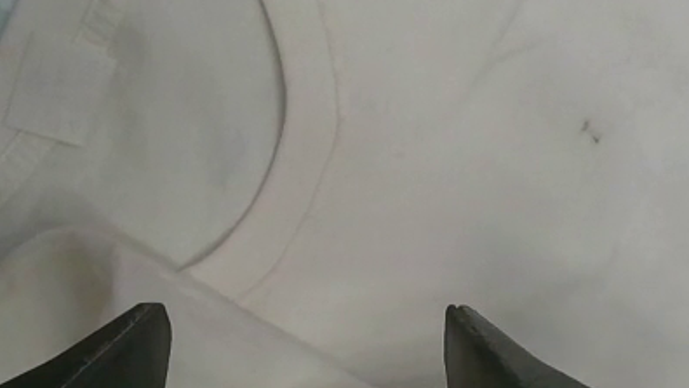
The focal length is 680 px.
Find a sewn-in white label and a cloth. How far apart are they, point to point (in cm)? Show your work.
Sewn-in white label: at (65, 75), depth ≈ 21.0 cm
Cloth: at (561, 119), depth ≈ 33.3 cm
Gap across the image ≈ 19.4 cm
Depth gap = 33.3 - 21.0 = 12.3 cm
Straight-line distance = sqrt(gap across the image^2 + depth gap^2) = sqrt(19.4^2 + 12.3^2) = 23.0 cm
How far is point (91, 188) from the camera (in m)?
0.222
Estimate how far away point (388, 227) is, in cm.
28.7
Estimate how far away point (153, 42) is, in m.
0.225
